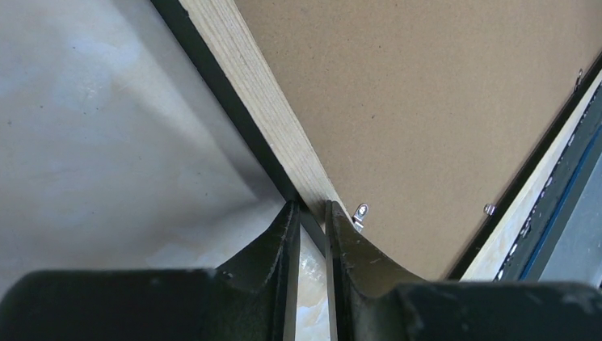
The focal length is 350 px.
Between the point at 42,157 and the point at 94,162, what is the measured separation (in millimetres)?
13

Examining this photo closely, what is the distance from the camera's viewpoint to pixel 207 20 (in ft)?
0.335

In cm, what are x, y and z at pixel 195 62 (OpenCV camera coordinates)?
(-3.5, -3.6, 11.7)

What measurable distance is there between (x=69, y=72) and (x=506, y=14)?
24.4 cm

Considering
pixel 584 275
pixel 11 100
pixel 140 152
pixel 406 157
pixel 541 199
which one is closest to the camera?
pixel 11 100

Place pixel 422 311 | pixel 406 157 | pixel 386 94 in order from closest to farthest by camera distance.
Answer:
pixel 422 311
pixel 386 94
pixel 406 157

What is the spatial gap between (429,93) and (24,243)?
0.188m

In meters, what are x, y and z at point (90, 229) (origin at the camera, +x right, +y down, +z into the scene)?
(-0.068, 0.019, 0.114)

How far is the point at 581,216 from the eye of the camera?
49.7cm

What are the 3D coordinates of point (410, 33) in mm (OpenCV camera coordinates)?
(55, -69, 172)

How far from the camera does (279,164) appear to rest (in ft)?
0.433

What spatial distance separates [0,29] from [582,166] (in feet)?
1.860

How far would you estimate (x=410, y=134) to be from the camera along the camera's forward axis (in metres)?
0.192

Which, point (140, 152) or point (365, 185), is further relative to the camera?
point (365, 185)

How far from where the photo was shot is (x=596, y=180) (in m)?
0.505

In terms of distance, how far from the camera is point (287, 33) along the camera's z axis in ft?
0.434

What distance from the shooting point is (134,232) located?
0.403 feet

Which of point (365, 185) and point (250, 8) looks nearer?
point (250, 8)

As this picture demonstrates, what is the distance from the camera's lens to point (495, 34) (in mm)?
217

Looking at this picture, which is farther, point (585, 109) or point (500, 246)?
point (585, 109)

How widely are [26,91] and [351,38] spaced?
117 millimetres

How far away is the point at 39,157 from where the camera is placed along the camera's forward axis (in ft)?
0.332

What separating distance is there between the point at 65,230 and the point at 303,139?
0.084 m
